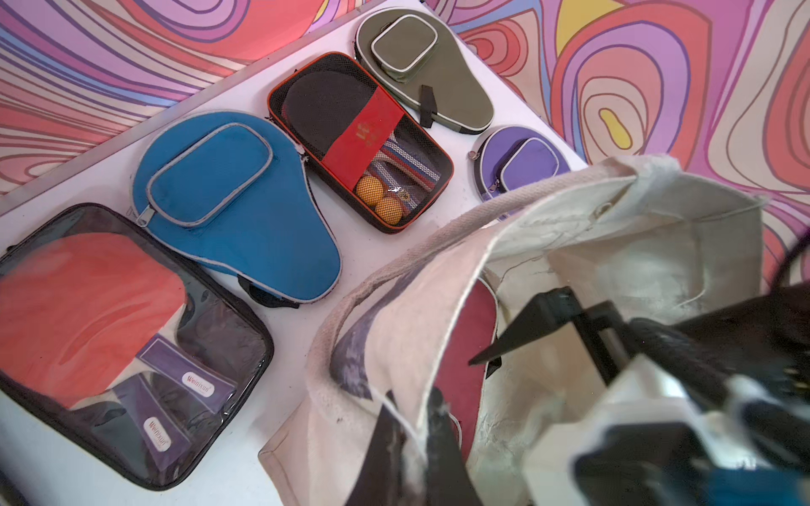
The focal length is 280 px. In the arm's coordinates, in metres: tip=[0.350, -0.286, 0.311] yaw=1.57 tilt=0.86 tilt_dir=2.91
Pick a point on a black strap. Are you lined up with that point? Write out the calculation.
Black strap: at (260, 296)
Spot straight below the gripper: (406, 409)
Gap right in the picture: about -0.117 m
Gap up in the picture: about 0.088 m
Picture right, in the arm's axes = (cos(yaw), sin(yaw)) = (cos(1.57), sin(1.57)) = (0.001, 1.000)
Picture up, in the arm's axes = (-sin(yaw), cos(yaw)) = (-1.000, 0.001)
Move = gap right * picture right + gap up * picture up = -0.117 * (0.001, 1.000) + 0.088 * (-1.000, 0.001) = (-0.088, -0.117) m
Goal = tip + move = (0.350, -0.286) + (-0.088, -0.117) = (0.262, -0.403) m
Distance to move = sqrt((-0.088)^2 + (-0.117)^2) = 0.146 m
Lined up (within 0.02 m)? 0.146 >= 0.02, so no
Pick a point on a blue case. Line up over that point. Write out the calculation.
Blue case: at (223, 203)
Spot straight below the gripper: (406, 409)
Gap right in the picture: about -0.169 m
Gap up in the picture: about 0.189 m
Picture right, in the arm's axes = (cos(yaw), sin(yaw)) = (cos(1.57), sin(1.57)) = (0.001, 1.000)
Picture up, in the arm's axes = (-sin(yaw), cos(yaw)) = (-1.000, 0.001)
Move = gap right * picture right + gap up * picture up = -0.169 * (0.001, 1.000) + 0.189 * (-1.000, 0.001) = (-0.189, -0.169) m
Goal = tip + move = (0.350, -0.286) + (-0.189, -0.169) = (0.161, -0.455) m
Distance to move = sqrt((-0.189)^2 + (-0.169)^2) = 0.254 m
Already lined up (within 0.02 m)? 0.254 >= 0.02, so no
